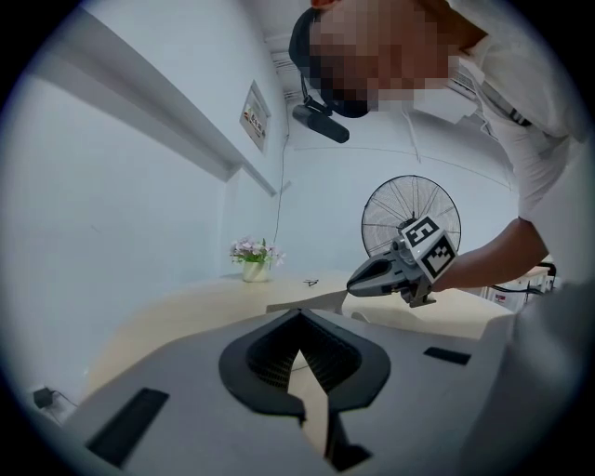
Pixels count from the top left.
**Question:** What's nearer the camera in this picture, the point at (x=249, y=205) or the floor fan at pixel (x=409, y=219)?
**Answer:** For the point at (x=249, y=205) versus the floor fan at pixel (x=409, y=219), closer to the camera is the floor fan at pixel (x=409, y=219).

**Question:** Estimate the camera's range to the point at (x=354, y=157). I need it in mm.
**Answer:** From where the picture was taken, the point at (x=354, y=157) is about 1512 millimeters away.

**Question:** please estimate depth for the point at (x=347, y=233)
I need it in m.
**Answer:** The point at (x=347, y=233) appears at a camera distance of 1.498 meters.

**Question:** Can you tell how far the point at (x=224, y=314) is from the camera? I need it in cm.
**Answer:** The point at (x=224, y=314) lies at roughly 26.1 centimeters from the camera.

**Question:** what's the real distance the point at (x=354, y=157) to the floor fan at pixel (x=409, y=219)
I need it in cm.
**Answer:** Between the point at (x=354, y=157) and the floor fan at pixel (x=409, y=219), the distance is 107.9 centimeters.

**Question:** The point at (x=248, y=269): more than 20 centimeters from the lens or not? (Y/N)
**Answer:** Y

